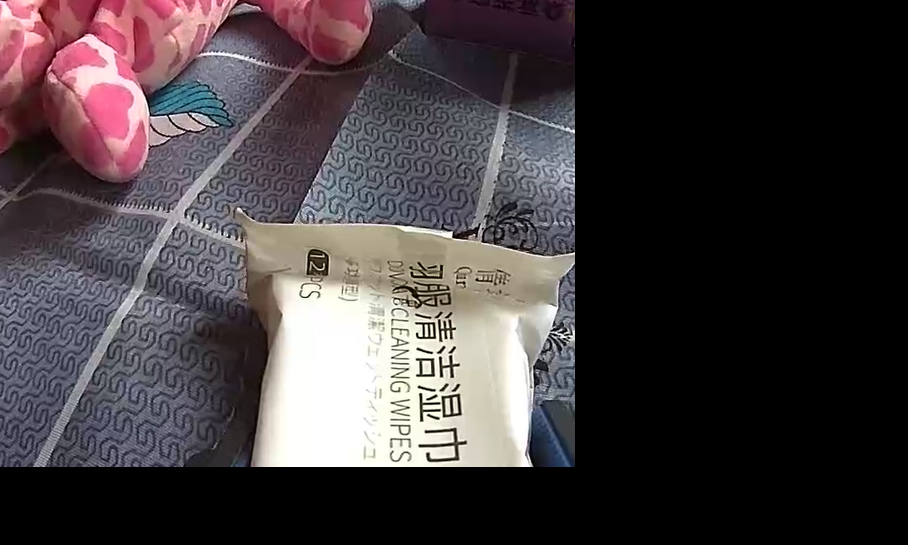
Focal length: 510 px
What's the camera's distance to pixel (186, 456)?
That's 115 mm.
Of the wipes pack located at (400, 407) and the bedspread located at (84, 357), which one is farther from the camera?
The more distant is the bedspread.
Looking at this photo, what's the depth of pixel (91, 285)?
Somewhere near 157 mm.
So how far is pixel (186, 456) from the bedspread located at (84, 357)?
approx 45 mm
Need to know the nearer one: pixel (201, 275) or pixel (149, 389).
Pixel (149, 389) is nearer the lens.
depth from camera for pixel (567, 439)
Around 79 mm.
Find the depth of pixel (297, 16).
Approximately 235 mm.
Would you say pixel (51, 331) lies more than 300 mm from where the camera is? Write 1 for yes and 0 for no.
0
